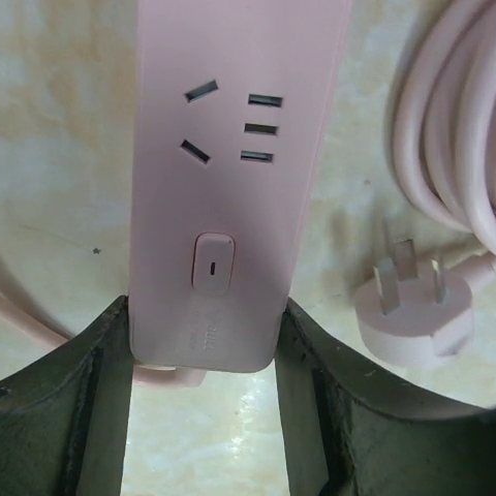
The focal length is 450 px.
If a scanner bar swept this photo starting at its right side, which would it pass over sooner, the plug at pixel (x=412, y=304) or the pink power strip?
the plug

Someone meant to say 'the right one' of the plug and the pink power strip, as the camera sees them, but said 'the left one' by mistake. Which did they intend, the plug or the pink power strip?
the plug

If the camera may only move in a straight line, which of the plug or the pink power strip is the shorter trip to bump?
the pink power strip

